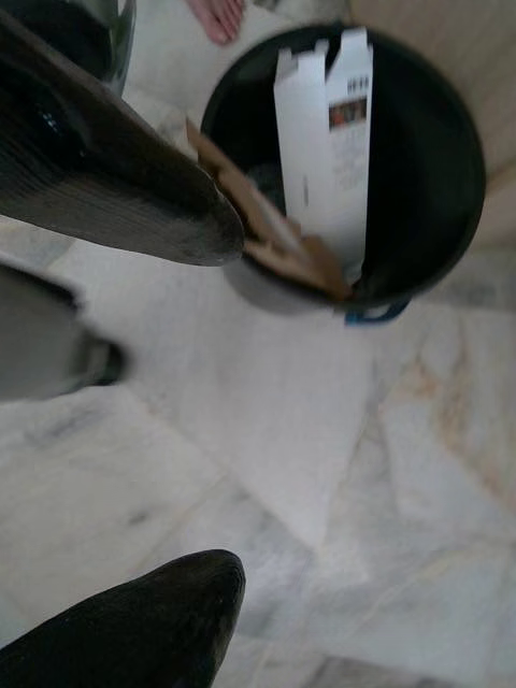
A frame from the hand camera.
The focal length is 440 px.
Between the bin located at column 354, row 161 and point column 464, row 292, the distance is 319mm.
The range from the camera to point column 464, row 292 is 714mm.
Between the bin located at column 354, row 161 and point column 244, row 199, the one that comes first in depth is point column 244, row 199.
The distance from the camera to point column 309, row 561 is 665mm.
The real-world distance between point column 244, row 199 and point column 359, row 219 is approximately 205mm.
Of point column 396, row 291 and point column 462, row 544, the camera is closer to point column 396, row 291.
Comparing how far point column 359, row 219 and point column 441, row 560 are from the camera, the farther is point column 441, row 560.
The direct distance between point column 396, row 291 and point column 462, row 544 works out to 478mm.
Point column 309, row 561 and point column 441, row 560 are 211mm apart.
